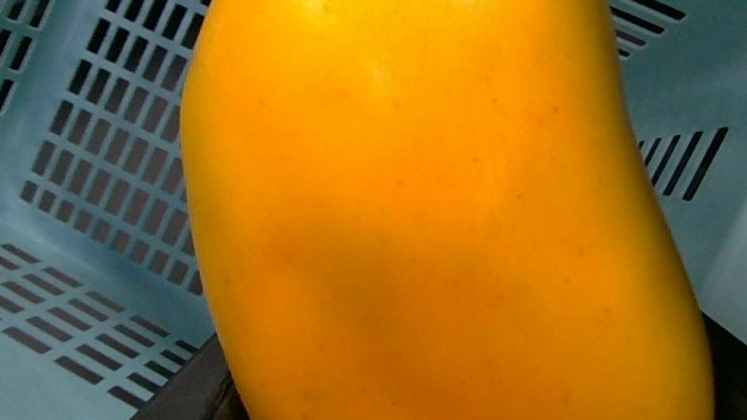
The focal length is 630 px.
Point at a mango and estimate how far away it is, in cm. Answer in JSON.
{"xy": [452, 303], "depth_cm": 6.2}
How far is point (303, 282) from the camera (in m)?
0.065
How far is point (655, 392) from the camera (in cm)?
6.3
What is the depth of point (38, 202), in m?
0.377
